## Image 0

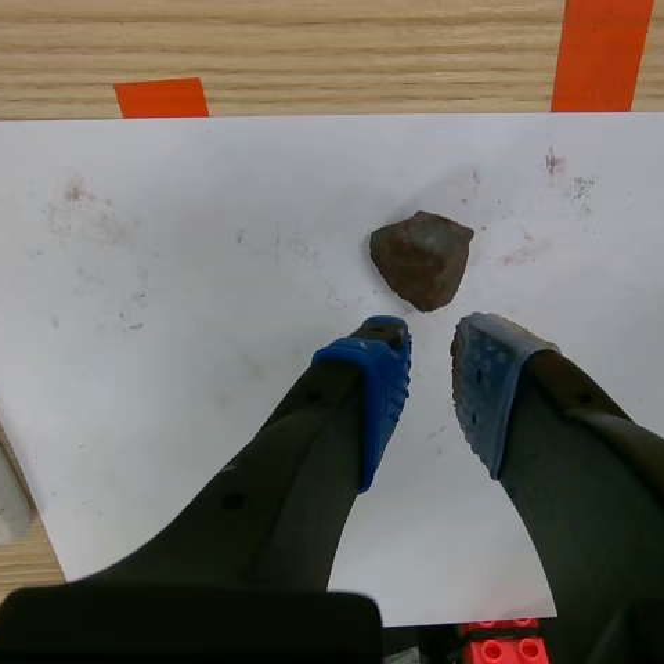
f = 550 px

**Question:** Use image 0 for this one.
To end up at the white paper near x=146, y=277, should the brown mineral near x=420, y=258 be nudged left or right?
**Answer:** Left

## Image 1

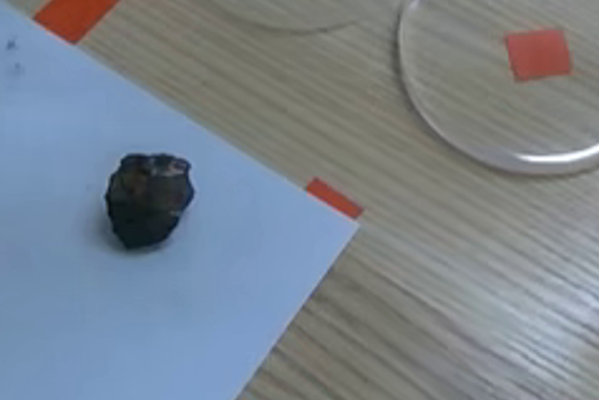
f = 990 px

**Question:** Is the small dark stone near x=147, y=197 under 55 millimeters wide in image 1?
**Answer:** Yes

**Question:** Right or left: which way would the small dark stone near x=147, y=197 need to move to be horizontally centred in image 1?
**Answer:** Right

